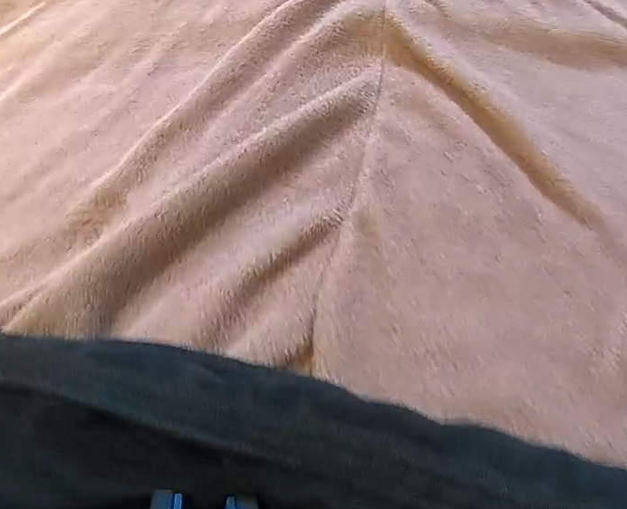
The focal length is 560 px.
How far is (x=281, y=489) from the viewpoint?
0.343 ft

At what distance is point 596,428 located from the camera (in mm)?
117

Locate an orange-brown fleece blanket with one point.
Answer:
(208,72)

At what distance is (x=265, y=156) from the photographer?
156mm

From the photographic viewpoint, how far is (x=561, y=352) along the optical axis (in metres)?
0.127

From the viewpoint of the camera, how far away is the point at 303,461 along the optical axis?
0.105 m

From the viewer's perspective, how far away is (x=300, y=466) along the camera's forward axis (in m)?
0.105
